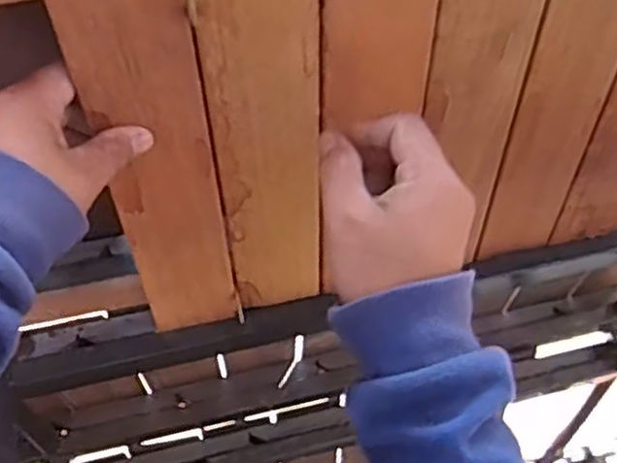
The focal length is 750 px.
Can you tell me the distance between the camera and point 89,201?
0.392m

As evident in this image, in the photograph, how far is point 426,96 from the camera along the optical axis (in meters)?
0.466

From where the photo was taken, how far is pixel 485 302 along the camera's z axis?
82.2cm

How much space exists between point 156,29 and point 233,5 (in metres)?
0.041

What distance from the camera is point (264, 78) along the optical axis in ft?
1.390

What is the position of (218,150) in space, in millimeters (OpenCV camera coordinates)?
(-55, -49, 458)

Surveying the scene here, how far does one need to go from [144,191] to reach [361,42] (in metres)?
0.161

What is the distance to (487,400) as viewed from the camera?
0.355m

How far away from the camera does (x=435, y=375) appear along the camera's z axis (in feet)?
1.157

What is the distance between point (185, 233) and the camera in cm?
50.8

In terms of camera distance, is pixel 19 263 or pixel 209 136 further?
pixel 209 136

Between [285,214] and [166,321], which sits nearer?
[285,214]

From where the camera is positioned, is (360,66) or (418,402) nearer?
(418,402)

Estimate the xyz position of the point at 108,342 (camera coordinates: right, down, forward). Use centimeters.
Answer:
(-15.9, 8.8, 58.9)

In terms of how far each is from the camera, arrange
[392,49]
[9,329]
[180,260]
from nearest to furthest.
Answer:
[9,329] → [392,49] → [180,260]

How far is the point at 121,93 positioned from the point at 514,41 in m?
0.232

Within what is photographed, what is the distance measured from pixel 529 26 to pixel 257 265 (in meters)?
0.256

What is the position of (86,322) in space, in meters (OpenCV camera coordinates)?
(-0.178, 0.074, 0.596)

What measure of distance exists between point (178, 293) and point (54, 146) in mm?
210

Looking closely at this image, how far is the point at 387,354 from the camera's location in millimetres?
367

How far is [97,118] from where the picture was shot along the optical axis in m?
0.413

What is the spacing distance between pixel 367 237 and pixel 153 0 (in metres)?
0.157

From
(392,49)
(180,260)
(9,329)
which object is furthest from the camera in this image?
(180,260)
